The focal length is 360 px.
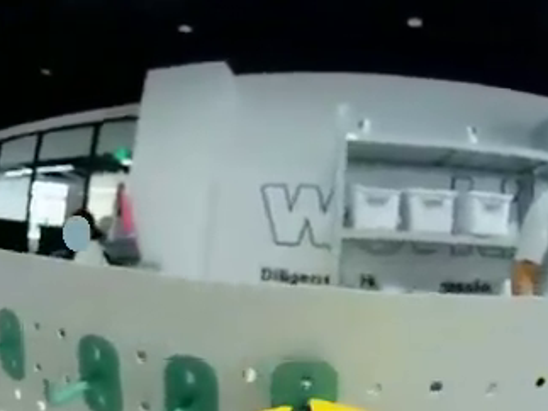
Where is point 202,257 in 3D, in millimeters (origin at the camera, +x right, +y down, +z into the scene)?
(-535, 381, 2638)

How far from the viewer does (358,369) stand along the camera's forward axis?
0.128 metres

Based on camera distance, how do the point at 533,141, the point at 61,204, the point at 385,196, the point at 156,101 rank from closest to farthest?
the point at 385,196 < the point at 533,141 < the point at 156,101 < the point at 61,204

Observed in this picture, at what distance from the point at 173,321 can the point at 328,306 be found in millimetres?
66

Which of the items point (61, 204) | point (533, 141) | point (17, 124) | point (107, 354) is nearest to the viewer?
point (107, 354)

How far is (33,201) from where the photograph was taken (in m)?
3.950

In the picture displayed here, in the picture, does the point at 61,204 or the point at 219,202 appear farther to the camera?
the point at 61,204

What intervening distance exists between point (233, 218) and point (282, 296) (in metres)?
2.698

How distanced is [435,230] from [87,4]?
2928mm

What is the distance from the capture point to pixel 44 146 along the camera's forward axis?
13.225 ft

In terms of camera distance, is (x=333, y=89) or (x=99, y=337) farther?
(x=333, y=89)

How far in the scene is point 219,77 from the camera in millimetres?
2890

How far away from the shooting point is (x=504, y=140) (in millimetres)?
2424

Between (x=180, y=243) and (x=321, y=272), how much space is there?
1084mm

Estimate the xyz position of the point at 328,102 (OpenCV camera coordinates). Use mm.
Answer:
(426, -833, 2803)

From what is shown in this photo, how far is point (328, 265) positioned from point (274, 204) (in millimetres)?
623

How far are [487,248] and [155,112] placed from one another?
2847 millimetres

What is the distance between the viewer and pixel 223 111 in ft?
9.433

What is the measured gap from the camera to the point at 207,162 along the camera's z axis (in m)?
2.758

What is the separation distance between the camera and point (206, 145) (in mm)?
2794

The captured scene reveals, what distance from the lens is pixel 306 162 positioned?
276.7cm

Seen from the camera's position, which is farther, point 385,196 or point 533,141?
point 533,141

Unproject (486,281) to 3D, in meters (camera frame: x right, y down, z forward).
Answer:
(1.543, 0.529, 2.258)
